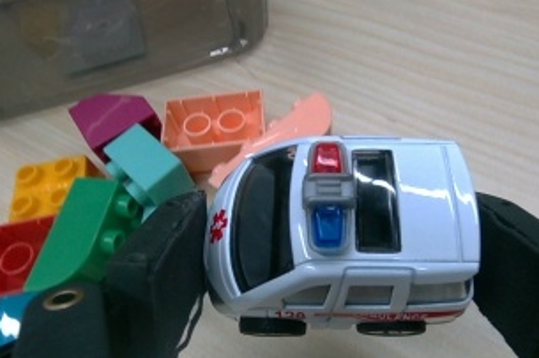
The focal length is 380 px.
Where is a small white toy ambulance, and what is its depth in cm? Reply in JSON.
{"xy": [343, 233], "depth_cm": 7.4}
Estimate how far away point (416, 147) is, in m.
0.09
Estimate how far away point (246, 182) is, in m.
0.09
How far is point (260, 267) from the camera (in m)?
0.08
